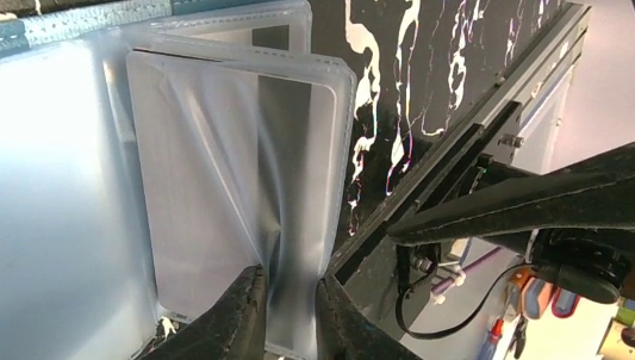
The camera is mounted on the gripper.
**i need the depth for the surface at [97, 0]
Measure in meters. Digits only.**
0.127

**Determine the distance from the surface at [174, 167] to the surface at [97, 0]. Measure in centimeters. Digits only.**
4.5

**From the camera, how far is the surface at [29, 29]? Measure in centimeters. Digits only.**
11.3

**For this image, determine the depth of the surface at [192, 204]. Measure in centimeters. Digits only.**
14.0

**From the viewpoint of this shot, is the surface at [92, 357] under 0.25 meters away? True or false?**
True

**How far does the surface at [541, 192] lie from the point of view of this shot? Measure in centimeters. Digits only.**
11.9

